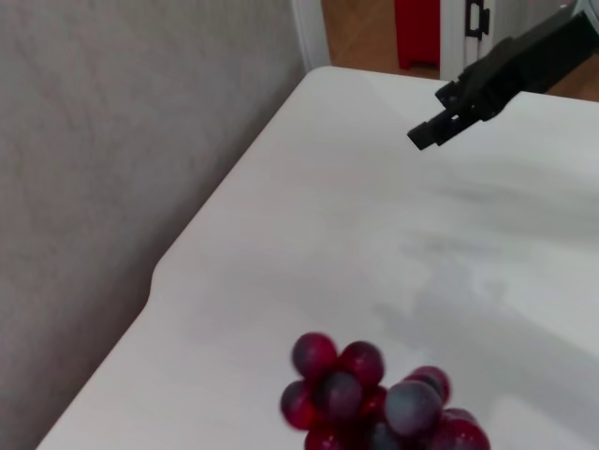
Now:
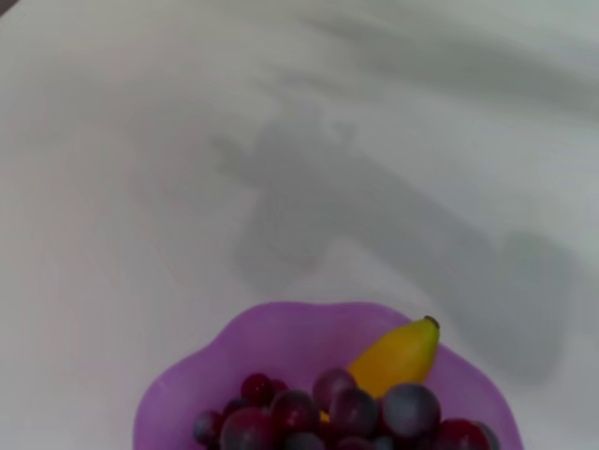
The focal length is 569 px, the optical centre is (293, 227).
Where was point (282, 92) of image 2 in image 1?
[415, 274]
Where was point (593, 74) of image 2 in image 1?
out of view
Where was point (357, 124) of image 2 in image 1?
[487, 298]
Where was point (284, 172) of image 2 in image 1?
[427, 349]
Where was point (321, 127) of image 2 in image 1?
[454, 304]
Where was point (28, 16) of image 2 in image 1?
[206, 232]
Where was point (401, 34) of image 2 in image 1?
[516, 208]
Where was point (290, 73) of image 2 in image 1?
[420, 256]
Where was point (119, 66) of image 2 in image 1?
[279, 266]
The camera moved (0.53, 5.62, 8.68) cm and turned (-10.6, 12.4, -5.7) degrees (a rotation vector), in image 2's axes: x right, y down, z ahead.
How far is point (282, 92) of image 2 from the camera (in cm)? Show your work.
In image 1: (415, 274)
Lens distortion: small
Without the rotation = (415, 274) rotated by (10.6, -12.4, 5.7) degrees = (290, 174)
Shift in y = 174 − 92 = 82 px
Pixels from centre = 174 − 227 = -53 px
Depth = (focal length × move down − pixels from centre × move ahead) ÷ shift = (569 × 5.62 − (-53) × 8.68) ÷ 82 = (3197.78 − (-460.04)) ÷ 82 = 3657.82 ÷ 82 = 44.6 cm
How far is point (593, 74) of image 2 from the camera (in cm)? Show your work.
In image 1: out of view, so can't triangulate
Estimated depth ≈ 47.1 cm
